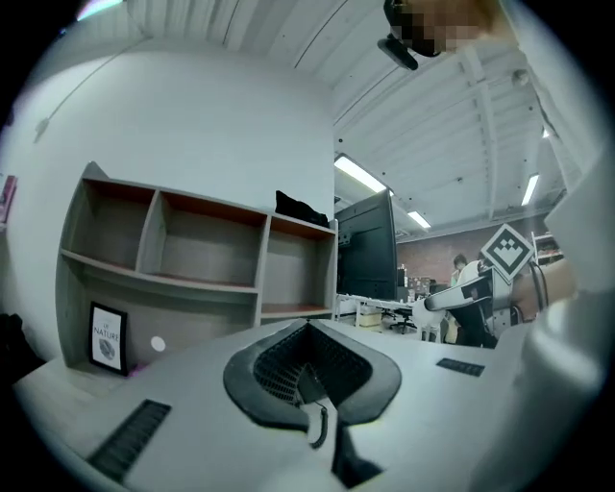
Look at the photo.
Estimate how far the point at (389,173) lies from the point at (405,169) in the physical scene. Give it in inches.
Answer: Approximately 10.9 inches
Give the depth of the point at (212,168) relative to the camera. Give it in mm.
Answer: Approximately 445 millimeters
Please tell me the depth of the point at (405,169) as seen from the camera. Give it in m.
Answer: Approximately 2.050 meters
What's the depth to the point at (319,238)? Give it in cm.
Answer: Approximately 60.0 centimeters
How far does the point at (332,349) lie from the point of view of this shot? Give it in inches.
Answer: Approximately 3.0 inches
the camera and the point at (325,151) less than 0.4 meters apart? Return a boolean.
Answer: False
